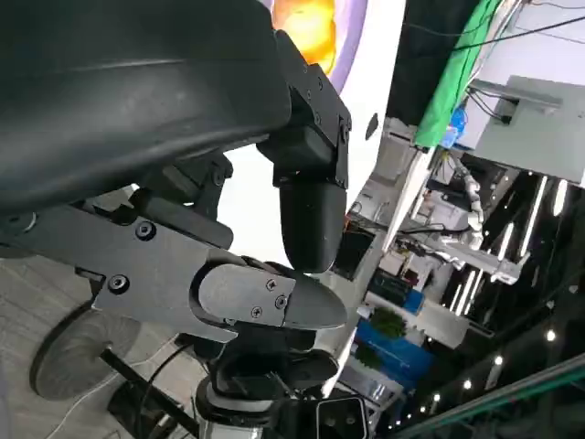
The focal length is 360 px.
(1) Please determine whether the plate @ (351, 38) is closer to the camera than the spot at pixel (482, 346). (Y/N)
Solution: Y
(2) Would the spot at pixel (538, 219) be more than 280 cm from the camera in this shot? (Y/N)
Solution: Y
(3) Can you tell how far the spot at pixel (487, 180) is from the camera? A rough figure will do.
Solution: 229 cm
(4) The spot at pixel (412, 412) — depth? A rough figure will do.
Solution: 484 cm
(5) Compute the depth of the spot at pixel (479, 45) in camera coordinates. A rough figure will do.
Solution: 78 cm
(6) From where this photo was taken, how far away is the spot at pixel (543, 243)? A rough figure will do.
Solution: 419 cm
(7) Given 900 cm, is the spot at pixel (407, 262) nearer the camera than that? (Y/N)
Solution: Y
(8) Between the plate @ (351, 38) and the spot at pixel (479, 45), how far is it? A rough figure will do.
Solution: 55 cm
